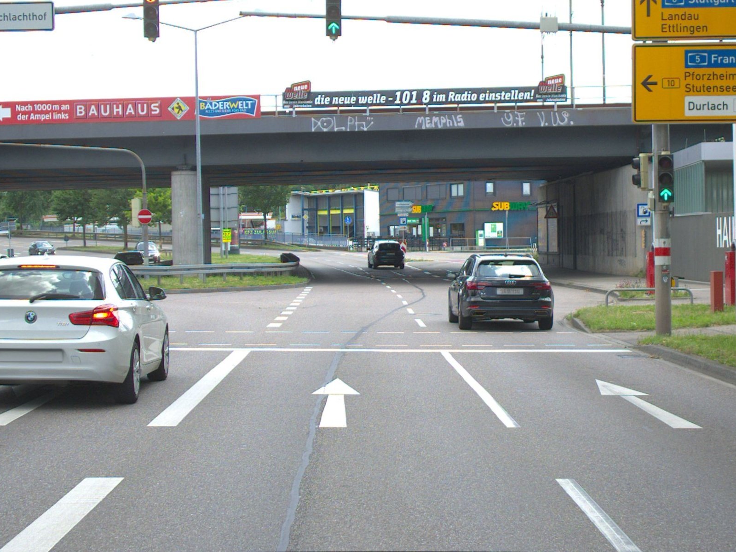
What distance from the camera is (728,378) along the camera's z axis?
18.7 metres

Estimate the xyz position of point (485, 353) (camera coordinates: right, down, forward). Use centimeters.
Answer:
(173, 113, 2310)

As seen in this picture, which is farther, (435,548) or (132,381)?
(132,381)

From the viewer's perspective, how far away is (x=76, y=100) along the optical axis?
6826cm

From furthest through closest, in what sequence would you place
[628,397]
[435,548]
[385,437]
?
[628,397] > [385,437] > [435,548]

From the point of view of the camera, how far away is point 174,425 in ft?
44.0

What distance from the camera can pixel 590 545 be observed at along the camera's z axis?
821 cm

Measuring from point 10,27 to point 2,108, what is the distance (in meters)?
43.4

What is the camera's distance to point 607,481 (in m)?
10.4

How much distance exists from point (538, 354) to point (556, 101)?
144ft

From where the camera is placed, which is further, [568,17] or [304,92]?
[304,92]

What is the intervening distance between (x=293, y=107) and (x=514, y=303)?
133 feet

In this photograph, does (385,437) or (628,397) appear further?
(628,397)

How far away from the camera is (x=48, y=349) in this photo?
14353mm

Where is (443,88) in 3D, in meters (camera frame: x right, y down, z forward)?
(3.17, -7.87, 66.43)

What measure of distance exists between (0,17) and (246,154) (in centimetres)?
4310

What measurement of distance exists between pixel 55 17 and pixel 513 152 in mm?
43437

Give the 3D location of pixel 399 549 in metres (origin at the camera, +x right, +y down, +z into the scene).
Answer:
(0.16, 1.39, 8.06)

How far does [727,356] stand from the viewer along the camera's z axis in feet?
65.1

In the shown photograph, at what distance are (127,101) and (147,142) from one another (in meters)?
2.79

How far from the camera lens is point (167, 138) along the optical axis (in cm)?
7006

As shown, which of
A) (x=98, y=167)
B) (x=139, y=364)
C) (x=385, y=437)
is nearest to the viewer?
(x=385, y=437)

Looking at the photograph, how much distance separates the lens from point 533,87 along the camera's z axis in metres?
65.8
